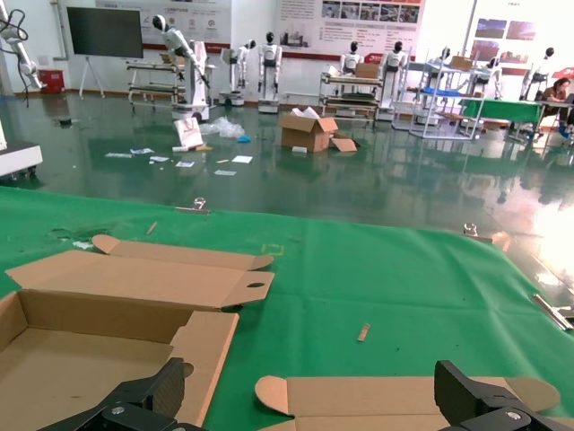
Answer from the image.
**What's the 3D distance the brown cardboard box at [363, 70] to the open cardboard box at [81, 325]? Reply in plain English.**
That's roughly 575.9 cm.

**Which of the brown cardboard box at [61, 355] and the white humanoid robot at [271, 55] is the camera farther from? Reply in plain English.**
The white humanoid robot lies farther out.

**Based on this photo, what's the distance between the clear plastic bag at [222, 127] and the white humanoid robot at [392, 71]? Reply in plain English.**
Straight line: 279.2 cm.

